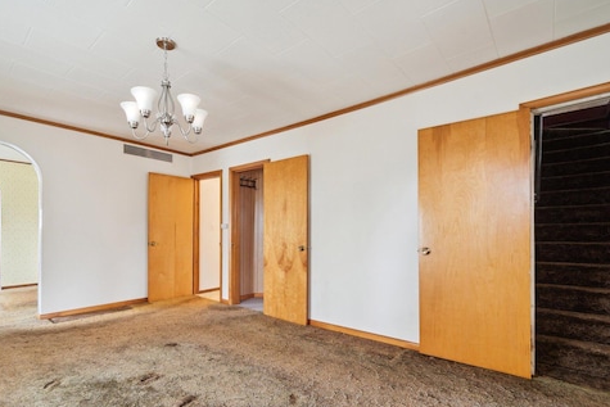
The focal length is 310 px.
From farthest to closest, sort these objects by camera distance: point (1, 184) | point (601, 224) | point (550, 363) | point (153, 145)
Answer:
1. point (1, 184)
2. point (153, 145)
3. point (601, 224)
4. point (550, 363)

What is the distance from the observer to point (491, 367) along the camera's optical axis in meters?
2.65

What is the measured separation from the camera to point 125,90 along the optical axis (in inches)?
126

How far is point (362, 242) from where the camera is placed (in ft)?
11.7

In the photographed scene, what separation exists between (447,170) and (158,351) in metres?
3.25

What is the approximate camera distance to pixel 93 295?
13.8 ft

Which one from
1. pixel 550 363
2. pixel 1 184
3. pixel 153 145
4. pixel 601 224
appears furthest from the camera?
pixel 1 184

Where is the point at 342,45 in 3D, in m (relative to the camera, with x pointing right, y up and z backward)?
(0.28, 1.24, -2.62)

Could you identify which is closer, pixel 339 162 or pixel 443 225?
pixel 443 225

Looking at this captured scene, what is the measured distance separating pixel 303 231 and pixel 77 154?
3371 mm

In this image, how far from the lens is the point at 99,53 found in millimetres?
2533

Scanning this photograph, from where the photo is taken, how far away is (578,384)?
7.99 feet

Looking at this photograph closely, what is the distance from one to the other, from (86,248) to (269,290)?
269cm

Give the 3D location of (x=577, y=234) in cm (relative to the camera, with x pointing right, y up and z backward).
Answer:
(300, -37, -370)

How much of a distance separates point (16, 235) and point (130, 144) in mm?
3875

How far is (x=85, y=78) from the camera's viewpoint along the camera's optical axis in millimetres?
2934

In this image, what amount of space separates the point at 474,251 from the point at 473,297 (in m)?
0.40

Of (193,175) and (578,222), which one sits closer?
(578,222)

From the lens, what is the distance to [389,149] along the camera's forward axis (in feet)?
11.4

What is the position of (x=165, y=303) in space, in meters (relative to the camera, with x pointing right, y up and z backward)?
(-2.27, -1.63, -4.75)

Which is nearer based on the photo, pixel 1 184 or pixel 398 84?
pixel 398 84

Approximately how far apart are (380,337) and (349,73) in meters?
2.67

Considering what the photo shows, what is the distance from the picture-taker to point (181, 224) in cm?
543
